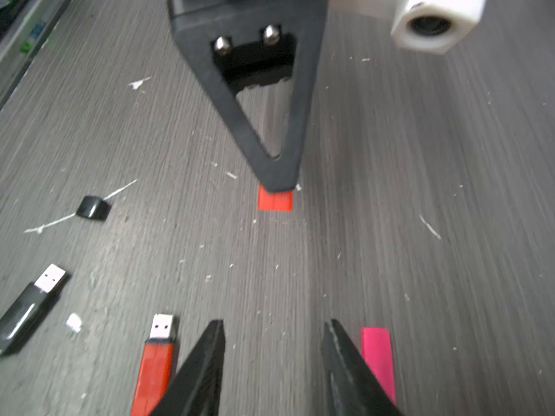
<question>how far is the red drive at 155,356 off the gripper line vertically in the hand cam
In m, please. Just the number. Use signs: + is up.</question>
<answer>-0.075</answer>
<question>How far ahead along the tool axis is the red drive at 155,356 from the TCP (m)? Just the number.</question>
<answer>0.038</answer>
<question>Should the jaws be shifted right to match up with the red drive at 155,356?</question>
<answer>No.</answer>
